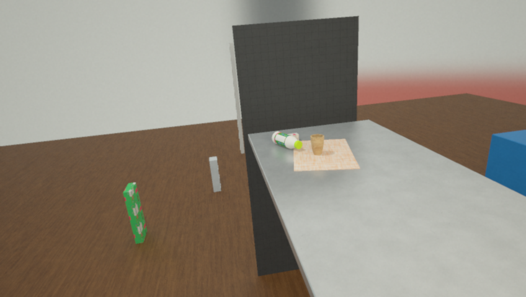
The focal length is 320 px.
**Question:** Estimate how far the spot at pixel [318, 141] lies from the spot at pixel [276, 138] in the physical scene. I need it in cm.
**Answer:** Roughly 19.8cm.

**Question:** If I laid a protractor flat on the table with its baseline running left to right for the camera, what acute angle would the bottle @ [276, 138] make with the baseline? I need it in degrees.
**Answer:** Roughly 56 deg.

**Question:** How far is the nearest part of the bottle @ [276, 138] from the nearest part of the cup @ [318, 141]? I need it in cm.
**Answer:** Roughly 4.7cm.

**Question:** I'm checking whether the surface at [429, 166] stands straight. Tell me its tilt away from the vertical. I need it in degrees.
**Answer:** Roughly 90 deg.

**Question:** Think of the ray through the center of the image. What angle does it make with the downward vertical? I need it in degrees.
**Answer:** Roughly 71 deg.

